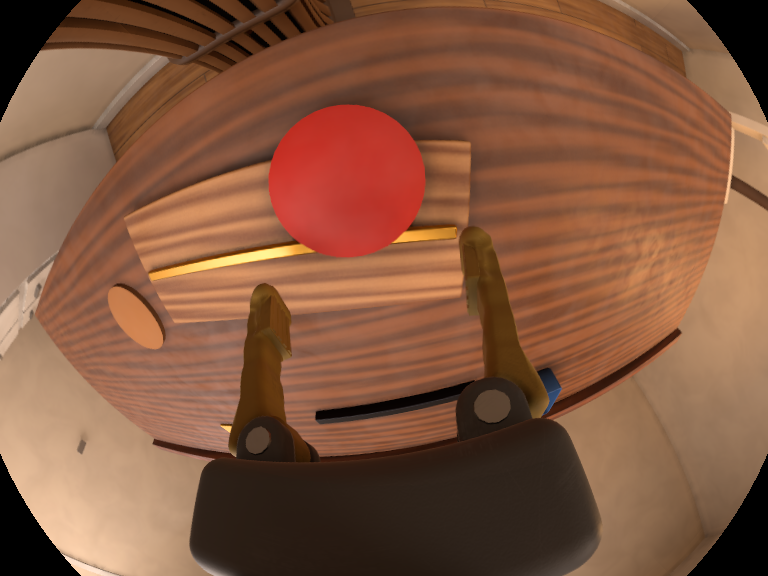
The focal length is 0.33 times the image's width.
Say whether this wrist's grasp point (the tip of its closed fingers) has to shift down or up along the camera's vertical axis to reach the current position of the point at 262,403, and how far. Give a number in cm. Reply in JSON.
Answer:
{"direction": "down", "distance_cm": 4.6}

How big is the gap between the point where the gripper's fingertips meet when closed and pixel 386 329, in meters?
0.106

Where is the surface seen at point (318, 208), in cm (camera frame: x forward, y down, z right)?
(13.0, -4.3, -3.6)

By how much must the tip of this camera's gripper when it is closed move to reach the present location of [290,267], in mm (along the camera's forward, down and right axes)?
(36, -8, -58)

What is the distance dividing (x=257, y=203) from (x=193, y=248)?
0.070 m

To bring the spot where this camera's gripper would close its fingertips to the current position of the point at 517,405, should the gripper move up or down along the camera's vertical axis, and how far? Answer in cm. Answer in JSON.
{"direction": "down", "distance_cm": 3.4}

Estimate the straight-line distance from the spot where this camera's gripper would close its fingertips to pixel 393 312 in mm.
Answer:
90

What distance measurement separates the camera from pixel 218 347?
9.24 inches

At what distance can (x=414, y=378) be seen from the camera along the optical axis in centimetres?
28.0

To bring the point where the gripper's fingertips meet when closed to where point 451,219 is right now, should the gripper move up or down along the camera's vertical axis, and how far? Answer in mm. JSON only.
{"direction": "up", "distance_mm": 39}

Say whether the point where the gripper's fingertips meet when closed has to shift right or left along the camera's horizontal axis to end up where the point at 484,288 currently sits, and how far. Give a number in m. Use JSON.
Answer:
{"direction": "right", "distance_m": 0.047}

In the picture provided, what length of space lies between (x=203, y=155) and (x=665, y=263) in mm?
579

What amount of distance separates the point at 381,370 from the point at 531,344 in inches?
7.27

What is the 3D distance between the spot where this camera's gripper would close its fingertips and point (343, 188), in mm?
49

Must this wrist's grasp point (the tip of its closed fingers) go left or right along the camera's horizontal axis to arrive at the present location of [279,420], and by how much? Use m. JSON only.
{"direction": "left", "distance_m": 0.025}

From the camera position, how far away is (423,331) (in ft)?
0.774

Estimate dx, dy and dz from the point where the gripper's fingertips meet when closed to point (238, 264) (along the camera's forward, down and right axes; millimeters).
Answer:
(25, -10, -96)

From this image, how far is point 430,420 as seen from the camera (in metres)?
0.355

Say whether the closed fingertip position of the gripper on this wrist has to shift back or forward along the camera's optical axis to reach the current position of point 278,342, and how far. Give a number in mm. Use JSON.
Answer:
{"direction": "back", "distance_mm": 28}

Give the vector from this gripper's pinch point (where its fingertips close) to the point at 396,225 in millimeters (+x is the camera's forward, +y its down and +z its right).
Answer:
(5, -29, 16)
